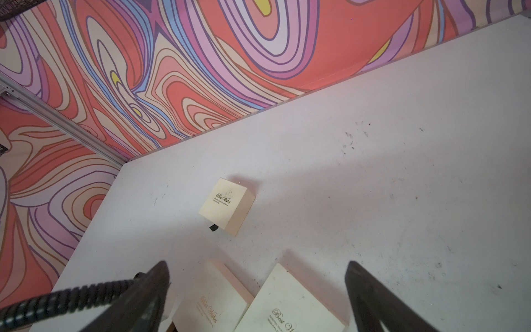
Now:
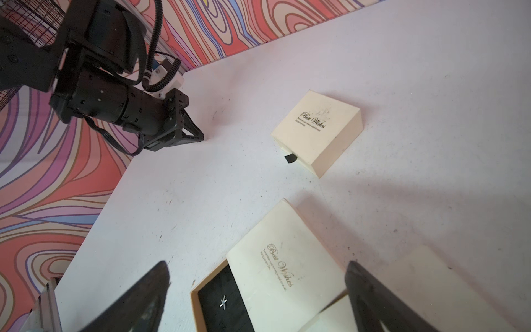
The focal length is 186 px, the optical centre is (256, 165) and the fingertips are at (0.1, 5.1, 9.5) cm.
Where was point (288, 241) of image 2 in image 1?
[213, 289]
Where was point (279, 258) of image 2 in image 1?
[208, 305]
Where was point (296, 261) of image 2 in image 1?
[218, 302]
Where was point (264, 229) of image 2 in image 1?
[197, 287]
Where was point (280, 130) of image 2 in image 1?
[204, 209]
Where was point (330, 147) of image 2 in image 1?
[234, 215]
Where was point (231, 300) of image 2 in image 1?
out of view
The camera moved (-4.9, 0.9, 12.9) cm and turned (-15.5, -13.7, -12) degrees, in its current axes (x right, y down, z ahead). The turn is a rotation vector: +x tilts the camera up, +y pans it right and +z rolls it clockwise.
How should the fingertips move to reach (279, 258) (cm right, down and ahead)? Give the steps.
Match in image 1: (208, 305)
Lens distortion: small, but non-square pixels can throw off triangulation
Depth by eye ≈ 18.1 cm
Right of the camera ≈ 2.2 cm
Down from the camera ≈ 8.4 cm
Offset = (right, down, depth) - fingertips = (2.2, 8.4, 18.1) - (0.1, 5.1, 9.5) = (2.1, 3.3, 8.6) cm
Between the fingers? no
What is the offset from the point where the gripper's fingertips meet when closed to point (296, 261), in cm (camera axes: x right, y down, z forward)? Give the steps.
Match in image 1: (218, 302)
Lens distortion: small
Corrected for the turn = (218, 302) rotated by (15.5, 13.7, 12) degrees = (247, 229)
Parallax in x = 247 - 296 = -49 px
Pixels from centre = 247 - 256 = -9 px
Depth = (focal length * move right - pixels from centre * move ahead) / parallax = (186 * (-4.9) - (-9) * 12.9) / (-49) = (-911.4 - (-116.1)) / (-49) = -795.3 / (-49) = 16.2 cm
Right of the camera ≈ 3.5 cm
Down from the camera ≈ 7.8 cm
Offset = (right, down, depth) - fingertips = (3.5, 7.8, 16.2) - (0.1, 5.1, 9.5) = (3.4, 2.7, 6.7) cm
Between the fingers? no
